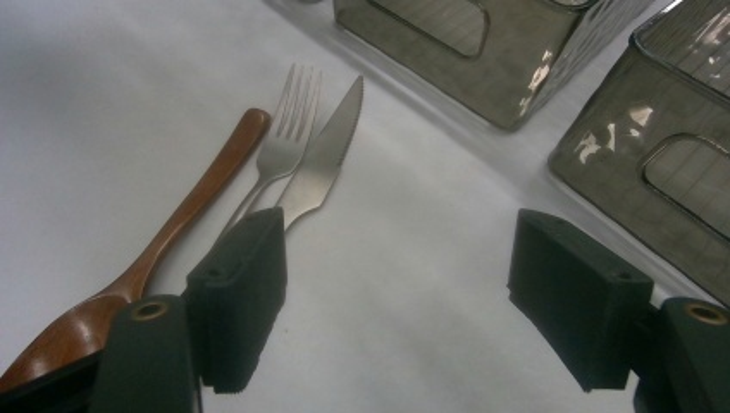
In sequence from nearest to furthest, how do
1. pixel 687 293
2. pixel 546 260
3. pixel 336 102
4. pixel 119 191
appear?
pixel 546 260 < pixel 687 293 < pixel 119 191 < pixel 336 102

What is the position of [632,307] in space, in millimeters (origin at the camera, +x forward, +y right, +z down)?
(67, 49, 18)

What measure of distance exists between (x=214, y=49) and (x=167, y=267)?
0.154 meters

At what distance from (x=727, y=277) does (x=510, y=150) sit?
0.107m

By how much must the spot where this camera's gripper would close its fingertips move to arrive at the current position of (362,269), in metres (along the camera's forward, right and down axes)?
(0.062, -0.010, 0.022)

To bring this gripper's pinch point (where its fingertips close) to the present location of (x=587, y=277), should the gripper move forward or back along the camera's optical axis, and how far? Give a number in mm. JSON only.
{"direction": "back", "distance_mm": 40}

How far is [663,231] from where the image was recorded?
0.164 meters

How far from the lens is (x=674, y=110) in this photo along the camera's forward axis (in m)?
0.134

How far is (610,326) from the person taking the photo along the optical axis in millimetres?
68

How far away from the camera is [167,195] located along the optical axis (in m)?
0.192

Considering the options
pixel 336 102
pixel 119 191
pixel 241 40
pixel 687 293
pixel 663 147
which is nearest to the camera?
pixel 663 147

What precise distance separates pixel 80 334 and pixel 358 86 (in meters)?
0.185

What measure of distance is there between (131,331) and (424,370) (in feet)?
0.400

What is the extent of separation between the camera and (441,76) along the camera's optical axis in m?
0.219

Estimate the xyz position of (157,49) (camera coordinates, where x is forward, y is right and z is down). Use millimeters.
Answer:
(248, -138, -105)

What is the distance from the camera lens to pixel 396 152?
20.7cm

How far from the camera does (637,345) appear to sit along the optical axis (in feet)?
0.222

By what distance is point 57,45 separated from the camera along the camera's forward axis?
0.249 metres

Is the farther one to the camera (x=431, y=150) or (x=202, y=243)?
(x=431, y=150)

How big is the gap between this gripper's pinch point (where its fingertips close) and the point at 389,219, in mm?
75

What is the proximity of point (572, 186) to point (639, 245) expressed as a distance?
41mm

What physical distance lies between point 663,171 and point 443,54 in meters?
0.131

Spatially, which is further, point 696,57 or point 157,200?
point 696,57

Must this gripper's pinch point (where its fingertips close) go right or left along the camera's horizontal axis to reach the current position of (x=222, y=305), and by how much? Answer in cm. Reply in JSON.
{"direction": "left", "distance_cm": 3.4}

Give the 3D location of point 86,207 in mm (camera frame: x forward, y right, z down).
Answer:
(188, -141, 0)

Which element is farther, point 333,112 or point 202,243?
point 333,112

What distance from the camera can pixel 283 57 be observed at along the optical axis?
24.5 centimetres
